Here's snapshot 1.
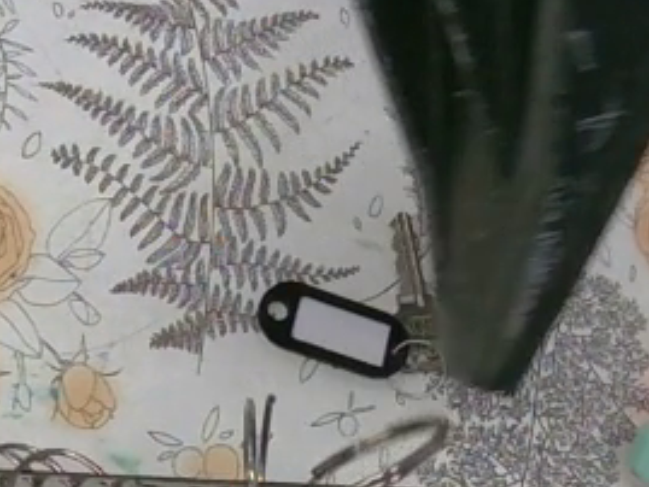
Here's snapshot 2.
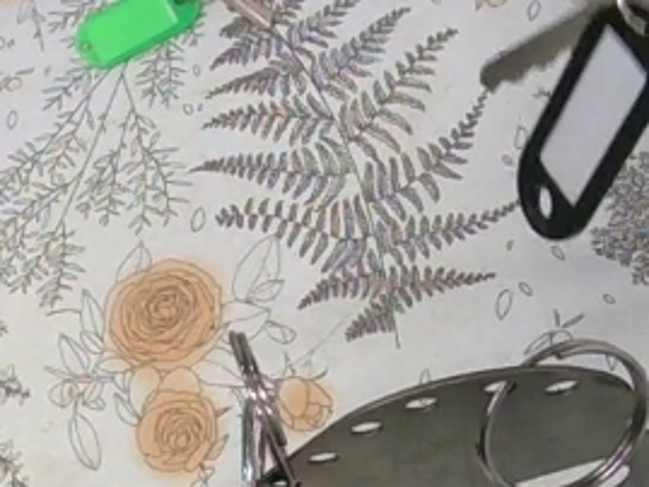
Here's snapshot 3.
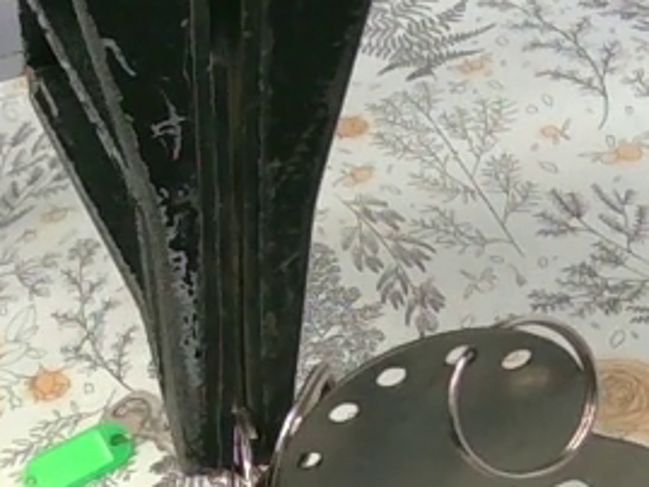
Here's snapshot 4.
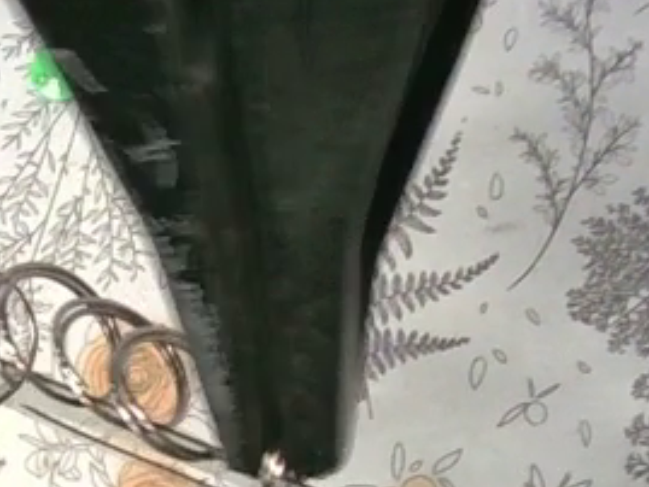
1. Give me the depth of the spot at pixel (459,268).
roughly 32.8 cm
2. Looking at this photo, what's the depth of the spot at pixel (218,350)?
roughly 11.7 cm
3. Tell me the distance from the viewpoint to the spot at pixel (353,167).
roughly 10.3 cm
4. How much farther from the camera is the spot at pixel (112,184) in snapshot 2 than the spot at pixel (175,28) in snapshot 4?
27.5 cm
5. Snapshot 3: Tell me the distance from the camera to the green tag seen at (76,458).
roughly 42.7 cm
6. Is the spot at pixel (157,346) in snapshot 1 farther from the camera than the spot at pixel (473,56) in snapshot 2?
no
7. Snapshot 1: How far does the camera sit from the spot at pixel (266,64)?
roughly 34.8 cm
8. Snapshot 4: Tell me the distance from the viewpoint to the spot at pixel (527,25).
roughly 35.4 cm
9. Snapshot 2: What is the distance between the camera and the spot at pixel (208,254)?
roughly 34.9 cm
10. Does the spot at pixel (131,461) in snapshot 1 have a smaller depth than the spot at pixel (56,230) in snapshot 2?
yes
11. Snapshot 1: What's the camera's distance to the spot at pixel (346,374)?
roughly 32.0 cm
